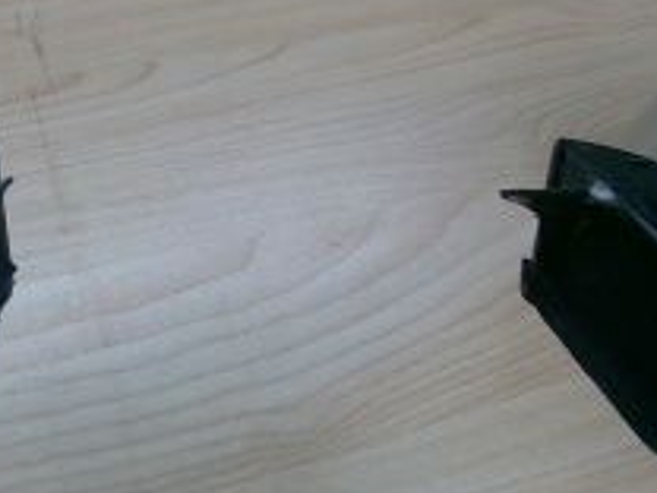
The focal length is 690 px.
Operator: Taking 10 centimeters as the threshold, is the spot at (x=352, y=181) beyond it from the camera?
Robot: yes
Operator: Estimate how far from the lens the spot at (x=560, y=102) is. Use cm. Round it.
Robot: 35
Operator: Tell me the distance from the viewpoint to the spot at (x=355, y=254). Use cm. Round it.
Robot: 27
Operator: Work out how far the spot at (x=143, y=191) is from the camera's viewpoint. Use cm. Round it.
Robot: 26
